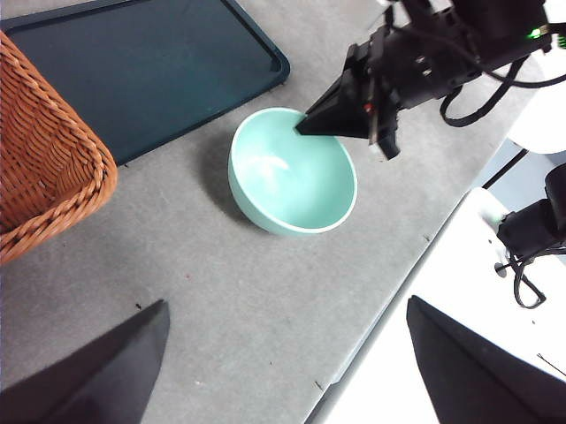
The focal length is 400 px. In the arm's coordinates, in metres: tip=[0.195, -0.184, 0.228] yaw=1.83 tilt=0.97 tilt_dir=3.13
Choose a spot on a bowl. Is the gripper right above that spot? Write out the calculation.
Bowl: pixel (294, 183)
Going straight down, the gripper lands at: (184, 399)
Gap right in the picture ≈ 0.081 m
Gap up in the picture ≈ 0.205 m
Picture right, in the arm's axes = (cos(yaw), sin(yaw)) = (cos(1.83), sin(1.83)) = (-0.256, 0.967)
Picture up, in the arm's axes = (-sin(yaw), cos(yaw)) = (-0.967, -0.256)
Move = gap right × picture right + gap up × picture up = 0.081 × (-0.256, 0.967) + 0.205 × (-0.967, -0.256) = (-0.219, 0.026) m
New position = tip + move = (0.195, -0.184) + (-0.219, 0.026) = (-0.024, -0.158) m
Length of the move = √((-0.219)² + 0.026²) = 0.221 m
Lined up (within 0.02 m)? 0.221 ≥ 0.02, so no
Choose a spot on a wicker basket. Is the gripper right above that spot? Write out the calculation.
Wicker basket: pixel (57, 170)
Going straight down, the gripper lands at: (184, 399)
Gap right in the picture ≈ -0.117 m
Gap up in the picture ≈ 0.142 m
Picture right, in the arm's axes = (cos(yaw), sin(yaw)) = (cos(1.83), sin(1.83)) = (-0.256, 0.967)
Picture up, in the arm's axes = (-sin(yaw), cos(yaw)) = (-0.967, -0.256)
Move = gap right × picture right + gap up × picture up = -0.117 × (-0.256, 0.967) + 0.142 × (-0.967, -0.256) = (-0.107, -0.149) m
New position = tip + move = (0.195, -0.184) + (-0.107, -0.149) = (0.088, -0.333) m
Length of the move = √((-0.107)² + (-0.149)²) = 0.183 m
Lined up (within 0.02 m)? 0.183 ≥ 0.02, so no
